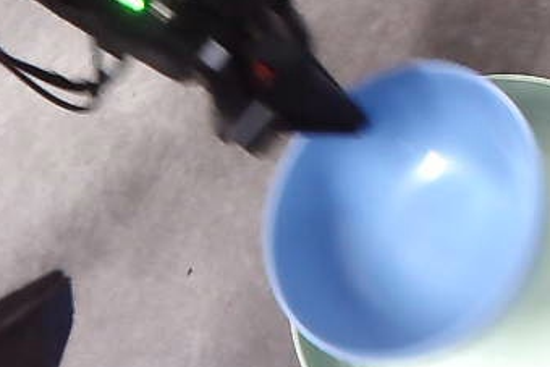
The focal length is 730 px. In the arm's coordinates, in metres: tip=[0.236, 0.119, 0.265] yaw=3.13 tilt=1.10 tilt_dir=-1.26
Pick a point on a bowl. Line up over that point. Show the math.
Bowl: pixel (406, 204)
Where the gripper would land: below the picture
Offset right in the picture ≈ -0.079 m
Offset up in the picture ≈ 0.137 m
Picture right, in the arm's axes = (cos(yaw), sin(yaw)) = (cos(3.13), sin(3.13)) = (-1.000, 0.012)
Picture up, in the arm's axes = (-sin(yaw), cos(yaw)) = (-0.012, -1.000)
Move = offset right × picture right + offset up × picture up = -0.079 × (-1.000, 0.012) + 0.137 × (-0.012, -1.000) = (0.077, -0.138) m
New position = tip + move = (0.236, 0.119) + (0.077, -0.138) = (0.313, -0.019) m
Length of the move = √(0.077² + (-0.138)²) = 0.158 m
Lined up before the move (within 0.02 m)? 0.158 ≥ 0.02, so no
